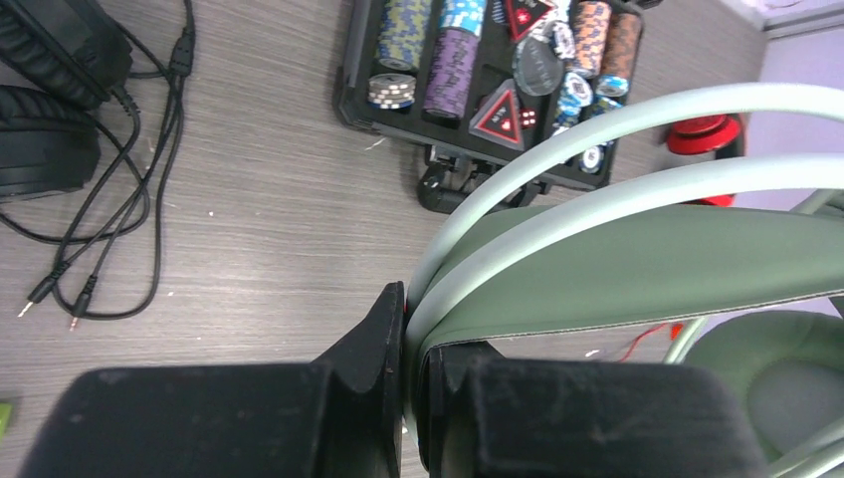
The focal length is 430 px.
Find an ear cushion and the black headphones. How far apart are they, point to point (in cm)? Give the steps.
Ear cushion: at (25, 54), depth ~ 21.9 cm
Black headphones: at (66, 49), depth ~ 22.7 cm
Offset across the image ~ 1.5 cm
Depth offset = 22.7 - 21.9 = 0.8 cm
Distance = sqrt(offset across the image**2 + depth offset**2) = sqrt(1.5**2 + 0.8**2) = 1.7 cm
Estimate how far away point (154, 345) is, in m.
0.352
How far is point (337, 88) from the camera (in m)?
0.388
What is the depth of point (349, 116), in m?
0.352
